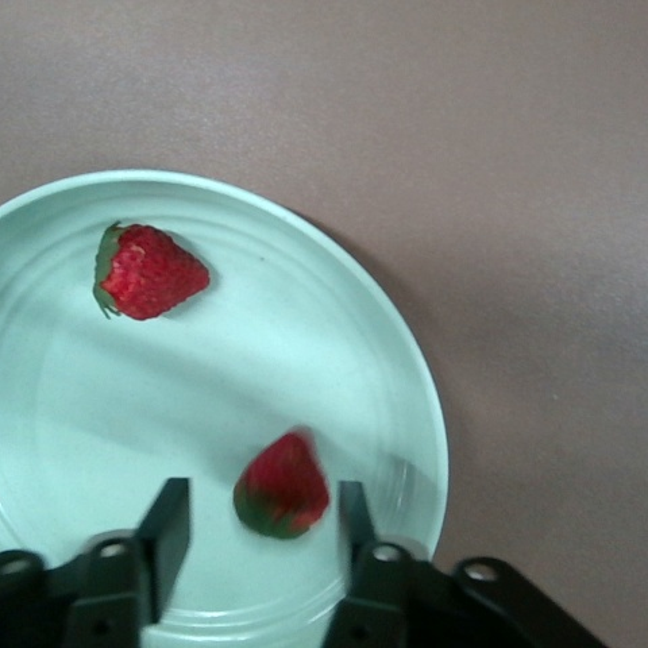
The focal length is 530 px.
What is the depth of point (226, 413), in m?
0.196
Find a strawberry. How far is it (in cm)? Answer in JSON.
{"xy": [282, 488], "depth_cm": 17.8}
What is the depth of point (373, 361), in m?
0.177
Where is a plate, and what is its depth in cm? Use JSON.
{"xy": [8, 407], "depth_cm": 20.3}
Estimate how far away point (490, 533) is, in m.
0.198
